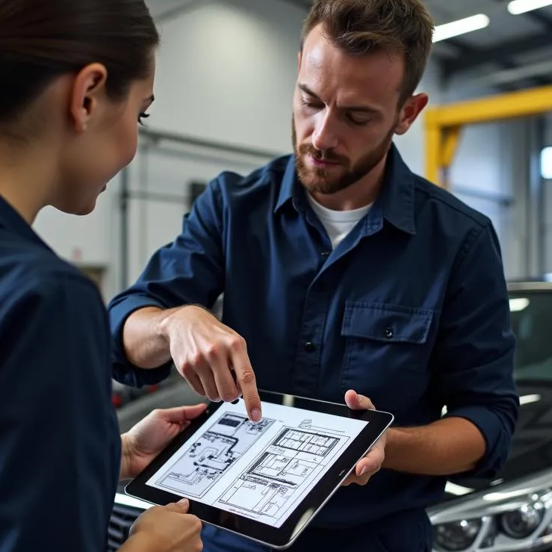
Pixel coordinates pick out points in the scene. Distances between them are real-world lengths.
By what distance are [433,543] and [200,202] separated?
1019 millimetres

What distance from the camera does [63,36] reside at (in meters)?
0.78

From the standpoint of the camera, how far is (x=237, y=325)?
146 cm

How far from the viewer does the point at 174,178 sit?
28.5ft

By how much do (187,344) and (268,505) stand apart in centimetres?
26

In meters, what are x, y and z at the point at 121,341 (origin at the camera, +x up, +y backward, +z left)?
(-0.12, -1.36, 0.28)

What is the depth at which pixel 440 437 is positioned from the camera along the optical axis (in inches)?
52.0

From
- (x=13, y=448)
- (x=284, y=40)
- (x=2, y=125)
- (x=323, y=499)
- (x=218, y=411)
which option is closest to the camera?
(x=13, y=448)

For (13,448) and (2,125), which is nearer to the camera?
(13,448)

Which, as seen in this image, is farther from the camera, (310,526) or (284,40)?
(284,40)

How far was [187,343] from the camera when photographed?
1115mm

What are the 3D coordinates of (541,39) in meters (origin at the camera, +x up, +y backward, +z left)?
(3.67, -11.88, -4.11)

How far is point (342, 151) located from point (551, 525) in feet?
3.68

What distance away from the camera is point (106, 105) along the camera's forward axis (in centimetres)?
83

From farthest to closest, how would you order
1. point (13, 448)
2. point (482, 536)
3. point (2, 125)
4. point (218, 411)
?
point (482, 536) → point (218, 411) → point (2, 125) → point (13, 448)

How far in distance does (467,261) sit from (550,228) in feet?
46.0

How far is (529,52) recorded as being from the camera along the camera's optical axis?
40.4ft

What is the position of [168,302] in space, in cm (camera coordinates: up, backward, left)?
(-5, -145, 21)

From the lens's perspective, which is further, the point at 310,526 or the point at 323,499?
the point at 310,526

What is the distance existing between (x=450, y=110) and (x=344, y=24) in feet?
25.0

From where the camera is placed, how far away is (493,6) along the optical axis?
887 cm

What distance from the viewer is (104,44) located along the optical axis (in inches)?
32.0

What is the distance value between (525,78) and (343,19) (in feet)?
45.2
